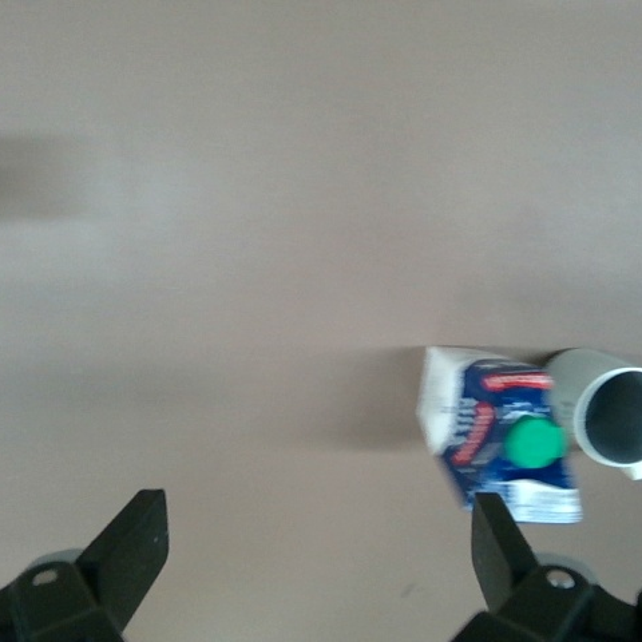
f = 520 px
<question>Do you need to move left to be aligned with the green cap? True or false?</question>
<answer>False</answer>
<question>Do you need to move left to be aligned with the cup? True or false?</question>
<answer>False</answer>
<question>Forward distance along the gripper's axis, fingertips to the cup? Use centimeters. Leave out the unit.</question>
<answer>31.2</answer>
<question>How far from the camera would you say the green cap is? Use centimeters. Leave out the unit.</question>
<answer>30.7</answer>
